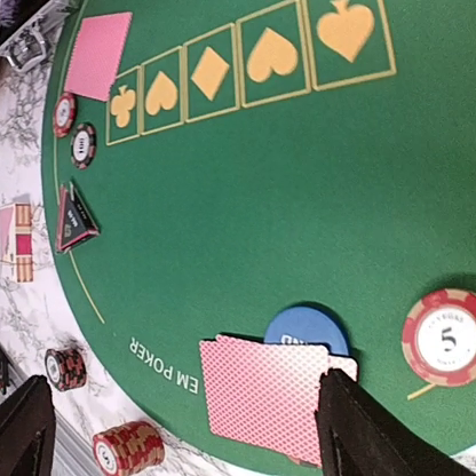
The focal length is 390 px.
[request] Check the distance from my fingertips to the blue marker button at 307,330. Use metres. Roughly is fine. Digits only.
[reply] 0.10
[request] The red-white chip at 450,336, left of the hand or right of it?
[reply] right
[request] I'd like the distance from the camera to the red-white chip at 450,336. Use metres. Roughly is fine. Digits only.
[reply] 0.12
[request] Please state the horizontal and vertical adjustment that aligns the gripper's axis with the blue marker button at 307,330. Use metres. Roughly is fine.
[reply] right 0.06; down 0.05
